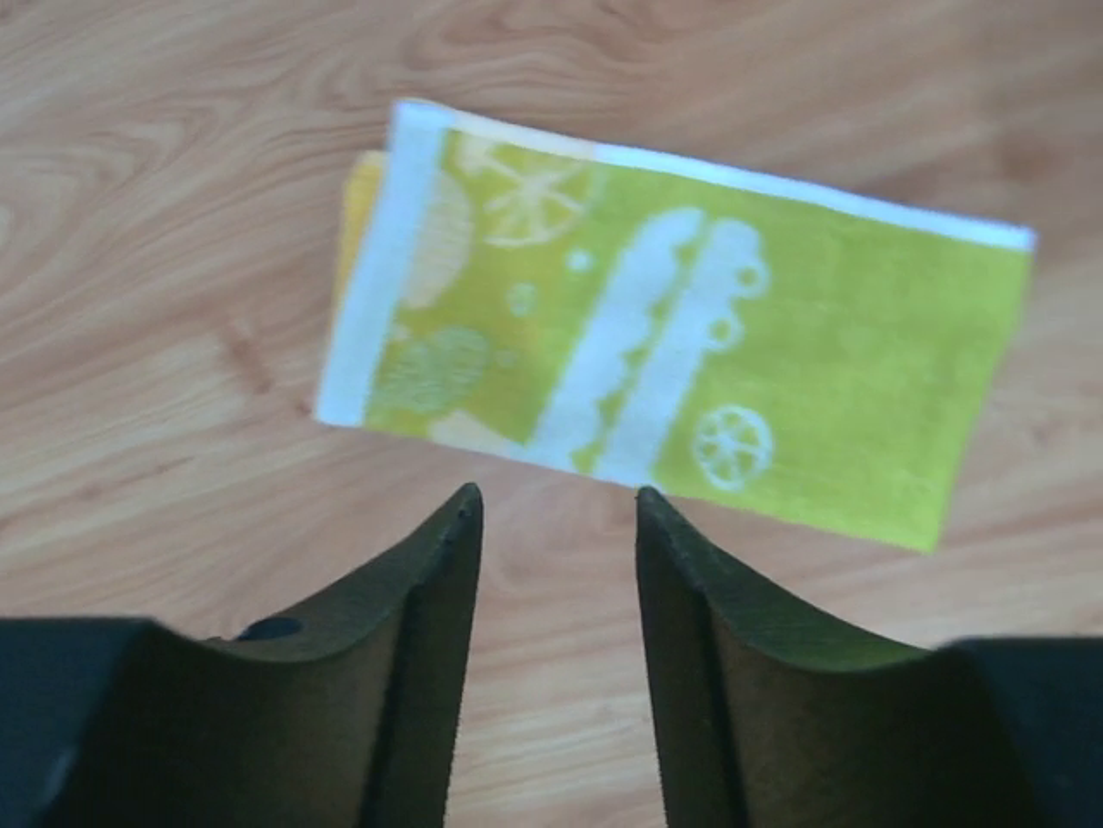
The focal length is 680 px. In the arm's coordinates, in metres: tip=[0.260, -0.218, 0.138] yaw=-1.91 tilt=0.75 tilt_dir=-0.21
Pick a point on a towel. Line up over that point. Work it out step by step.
Towel: at (776, 345)
Where the gripper would land: (593, 437)
Gap right in the picture ≈ 0.067 m
Gap up in the picture ≈ 0.036 m
Picture right, in the arm's axes = (cos(yaw), sin(yaw)) = (cos(-1.91), sin(-1.91)) = (-0.333, -0.943)
Picture up, in the arm's axes = (-sin(yaw), cos(yaw)) = (0.943, -0.333)
Move = gap right × picture right + gap up × picture up = 0.067 × (-0.333, -0.943) + 0.036 × (0.943, -0.333) = (0.012, -0.075) m
Target = tip + move = (0.260, -0.218) + (0.012, -0.075) = (0.272, -0.293) m
Length of the move = √(0.012² + (-0.075)²) = 0.076 m
Already lined up (within 0.02 m)? 0.076 ≥ 0.02, so no
